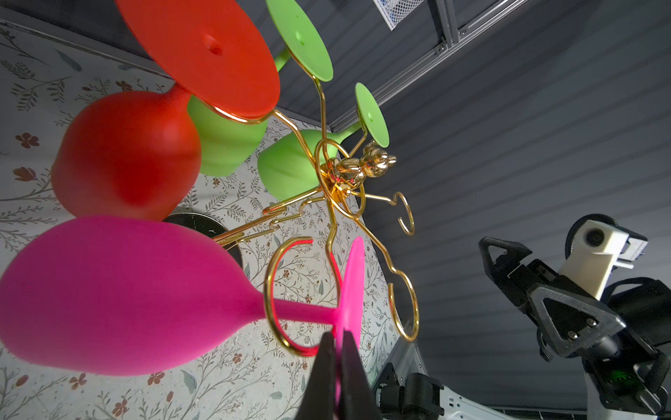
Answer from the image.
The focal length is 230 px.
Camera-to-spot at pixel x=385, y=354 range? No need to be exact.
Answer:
Approx. 26 inches
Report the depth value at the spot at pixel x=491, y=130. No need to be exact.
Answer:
Approx. 26 inches
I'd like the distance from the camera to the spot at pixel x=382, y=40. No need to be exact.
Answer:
Approx. 24 inches
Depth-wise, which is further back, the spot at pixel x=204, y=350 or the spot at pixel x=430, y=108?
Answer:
The spot at pixel x=430, y=108
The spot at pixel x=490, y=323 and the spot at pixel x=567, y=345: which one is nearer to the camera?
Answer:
The spot at pixel x=567, y=345
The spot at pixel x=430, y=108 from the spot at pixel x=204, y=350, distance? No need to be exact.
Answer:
Approx. 32 inches
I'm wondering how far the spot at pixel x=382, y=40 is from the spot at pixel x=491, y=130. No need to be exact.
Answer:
Approx. 15 inches
